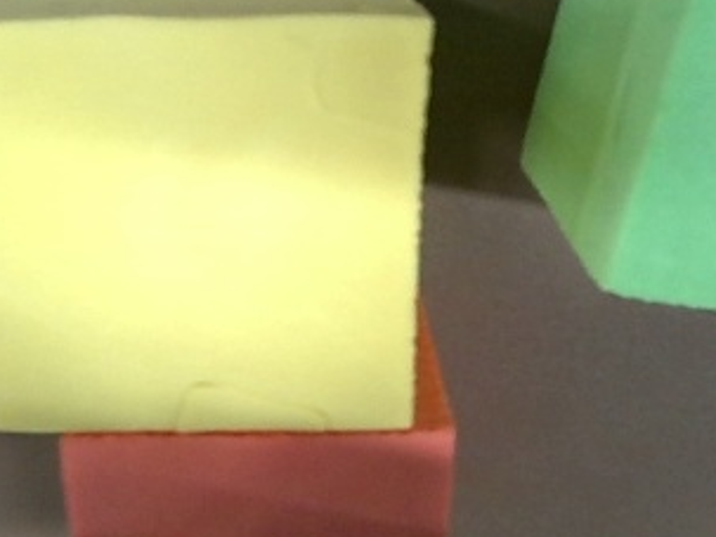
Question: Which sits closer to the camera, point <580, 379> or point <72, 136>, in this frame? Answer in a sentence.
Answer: It looks like point <72, 136> is nearer.

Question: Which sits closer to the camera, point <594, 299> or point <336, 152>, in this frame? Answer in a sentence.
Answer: It looks like point <336, 152> is nearer.

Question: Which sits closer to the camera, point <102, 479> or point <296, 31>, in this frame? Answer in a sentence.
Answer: It looks like point <296, 31> is nearer.

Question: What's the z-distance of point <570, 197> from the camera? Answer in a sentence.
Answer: That's 14.5 centimetres.

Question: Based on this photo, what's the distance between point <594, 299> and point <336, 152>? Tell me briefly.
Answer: Roughly 9.4 centimetres.

